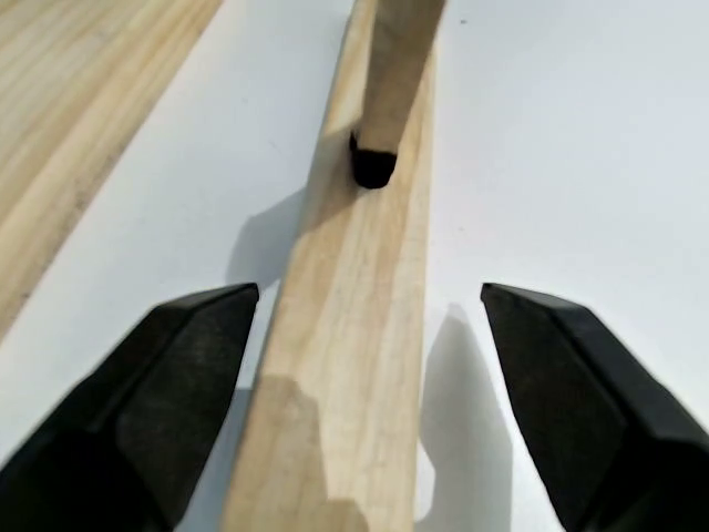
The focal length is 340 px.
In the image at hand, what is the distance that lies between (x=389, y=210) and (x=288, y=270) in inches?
1.36

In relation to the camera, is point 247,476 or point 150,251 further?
point 150,251

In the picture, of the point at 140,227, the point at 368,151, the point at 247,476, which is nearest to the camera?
the point at 247,476

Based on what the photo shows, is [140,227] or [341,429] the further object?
[140,227]

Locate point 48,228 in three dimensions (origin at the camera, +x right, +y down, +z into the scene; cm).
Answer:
(-10.0, -1.7, 10.7)

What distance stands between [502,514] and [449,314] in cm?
5.3

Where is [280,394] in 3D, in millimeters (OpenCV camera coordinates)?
(-17, 24, 72)

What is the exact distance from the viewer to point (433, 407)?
0.307ft

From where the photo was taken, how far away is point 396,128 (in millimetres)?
79

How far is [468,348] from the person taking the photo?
10.1 cm

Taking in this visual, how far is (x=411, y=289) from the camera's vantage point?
90mm

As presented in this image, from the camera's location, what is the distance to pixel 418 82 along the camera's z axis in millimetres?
66

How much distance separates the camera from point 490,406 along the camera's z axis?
94 millimetres

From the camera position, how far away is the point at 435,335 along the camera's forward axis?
0.335 ft

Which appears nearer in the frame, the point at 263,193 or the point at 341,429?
the point at 341,429

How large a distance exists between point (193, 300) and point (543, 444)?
8.1 centimetres

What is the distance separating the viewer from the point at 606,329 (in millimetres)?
63

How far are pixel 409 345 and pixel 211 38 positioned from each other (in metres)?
0.181

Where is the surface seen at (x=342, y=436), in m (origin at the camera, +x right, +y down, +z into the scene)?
(-0.004, 0.033, 0.071)

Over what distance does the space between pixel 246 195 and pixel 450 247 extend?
7.6 cm

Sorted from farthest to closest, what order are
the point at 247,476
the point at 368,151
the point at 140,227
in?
the point at 140,227, the point at 368,151, the point at 247,476

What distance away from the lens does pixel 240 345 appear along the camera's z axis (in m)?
0.089

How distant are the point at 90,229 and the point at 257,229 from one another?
2.23 inches
